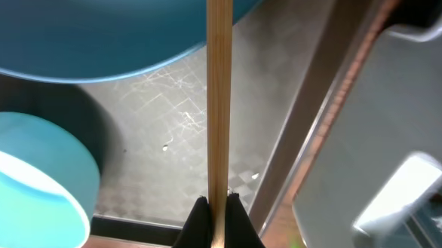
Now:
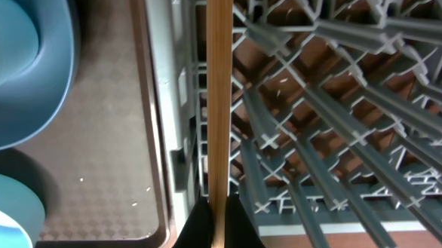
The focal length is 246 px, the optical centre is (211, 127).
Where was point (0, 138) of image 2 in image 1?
[85, 59]
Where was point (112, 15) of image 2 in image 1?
out of view
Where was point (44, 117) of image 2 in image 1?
[188, 30]
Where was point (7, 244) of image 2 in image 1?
[42, 212]
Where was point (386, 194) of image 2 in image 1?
out of view
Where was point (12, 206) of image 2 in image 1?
[69, 172]
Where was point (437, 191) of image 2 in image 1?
out of view
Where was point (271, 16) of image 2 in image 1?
out of view
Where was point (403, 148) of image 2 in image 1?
out of view
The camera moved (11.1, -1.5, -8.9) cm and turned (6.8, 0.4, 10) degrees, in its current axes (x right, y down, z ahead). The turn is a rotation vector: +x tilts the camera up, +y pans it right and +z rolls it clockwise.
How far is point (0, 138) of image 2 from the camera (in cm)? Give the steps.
Same point in image 1: (85, 59)
Lens distortion: small
Corrected for the turn = (85, 59) rotated by (-6.8, -0.4, -10) degrees = (78, 112)
Parallax in x = 78 - 0 = 78 px
Pixels from centre = 78 - 211 = -133 px
Depth = (focal length * move right - pixels from centre * move ahead) / parallax = (246 * 11.1 - (-133) * (-8.9)) / 78 = (2730.6 - 1183.7) / 78 = 1546.9 / 78 = 19.8 cm
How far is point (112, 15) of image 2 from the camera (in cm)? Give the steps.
Same point in image 1: out of view, so can't triangulate
Estimated depth ~ 19.2 cm
